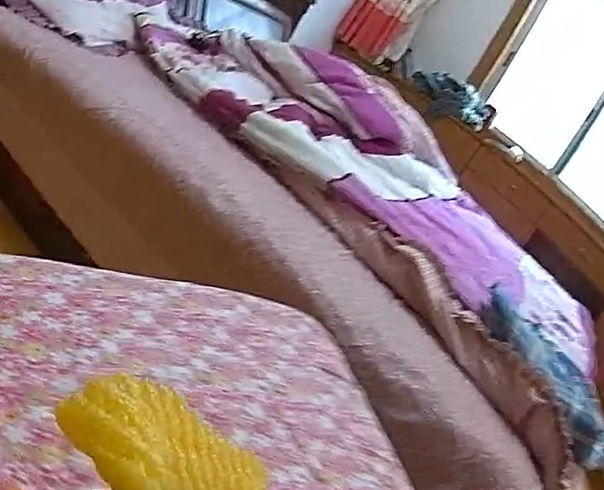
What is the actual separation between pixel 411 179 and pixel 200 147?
0.895 m

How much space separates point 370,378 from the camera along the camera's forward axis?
2.554ft

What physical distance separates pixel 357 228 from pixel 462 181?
2288 millimetres

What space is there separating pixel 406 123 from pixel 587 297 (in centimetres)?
168.3

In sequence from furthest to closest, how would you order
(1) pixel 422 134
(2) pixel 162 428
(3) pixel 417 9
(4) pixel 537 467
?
(3) pixel 417 9
(1) pixel 422 134
(4) pixel 537 467
(2) pixel 162 428

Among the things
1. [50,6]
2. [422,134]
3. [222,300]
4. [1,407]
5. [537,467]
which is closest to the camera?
[1,407]

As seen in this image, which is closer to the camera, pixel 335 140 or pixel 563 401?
pixel 563 401

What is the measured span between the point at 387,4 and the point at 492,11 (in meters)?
0.738

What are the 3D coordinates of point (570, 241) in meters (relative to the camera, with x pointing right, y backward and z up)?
(1.542, -2.826, 0.106)

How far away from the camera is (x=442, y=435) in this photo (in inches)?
28.74

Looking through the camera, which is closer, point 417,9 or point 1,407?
point 1,407

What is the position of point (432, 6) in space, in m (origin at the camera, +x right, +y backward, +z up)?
(0.997, -3.493, 1.692)

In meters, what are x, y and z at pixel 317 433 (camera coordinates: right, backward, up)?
(0.013, -0.345, -0.123)

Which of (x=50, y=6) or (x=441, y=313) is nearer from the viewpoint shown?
(x=441, y=313)

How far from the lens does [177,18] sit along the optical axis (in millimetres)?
2089

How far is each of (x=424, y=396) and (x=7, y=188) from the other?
1162 mm

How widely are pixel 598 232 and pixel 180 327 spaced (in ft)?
11.187

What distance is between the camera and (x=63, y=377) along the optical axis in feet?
0.843

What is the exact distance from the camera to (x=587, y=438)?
740 millimetres

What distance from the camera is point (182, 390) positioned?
303 millimetres

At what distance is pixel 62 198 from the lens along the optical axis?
1.134 meters

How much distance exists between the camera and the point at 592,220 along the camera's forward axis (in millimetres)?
3109

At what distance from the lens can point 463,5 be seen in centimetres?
341.0
